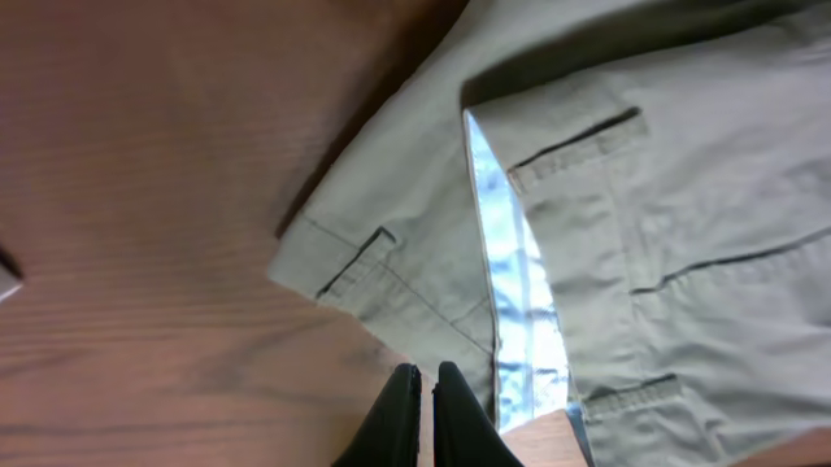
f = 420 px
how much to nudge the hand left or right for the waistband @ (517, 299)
4.9 centimeters right, roughly.
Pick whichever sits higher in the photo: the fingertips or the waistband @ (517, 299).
In the photo, the waistband @ (517, 299) appears higher than the fingertips.
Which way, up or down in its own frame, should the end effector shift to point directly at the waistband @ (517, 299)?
Move the gripper down.
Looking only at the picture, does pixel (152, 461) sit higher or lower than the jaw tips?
In the picture, pixel (152, 461) appears lower than the jaw tips.
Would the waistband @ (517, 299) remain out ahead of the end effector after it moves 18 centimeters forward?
no
